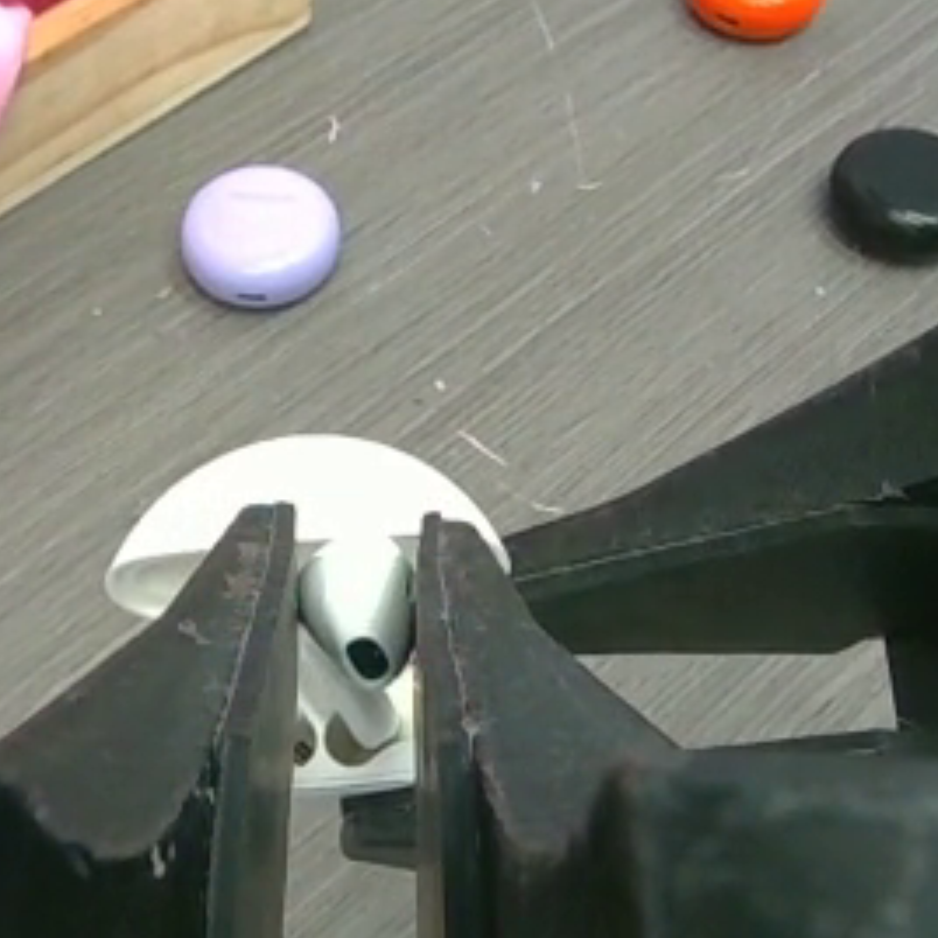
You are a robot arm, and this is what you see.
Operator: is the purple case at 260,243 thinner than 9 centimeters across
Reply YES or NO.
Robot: YES
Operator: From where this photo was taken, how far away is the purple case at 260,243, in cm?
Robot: About 41.3 centimeters
